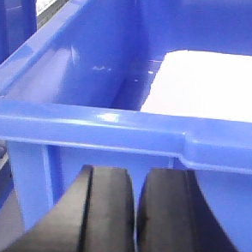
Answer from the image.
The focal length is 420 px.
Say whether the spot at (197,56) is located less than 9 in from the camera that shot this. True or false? false
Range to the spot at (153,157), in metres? Depth: 0.207 m.
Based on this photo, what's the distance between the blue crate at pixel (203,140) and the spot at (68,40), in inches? About 7.2 in.
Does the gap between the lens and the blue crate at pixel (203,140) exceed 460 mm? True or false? false
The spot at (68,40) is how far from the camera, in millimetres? I'd say 333 mm.
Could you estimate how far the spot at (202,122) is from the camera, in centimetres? Close to 19.8 cm.
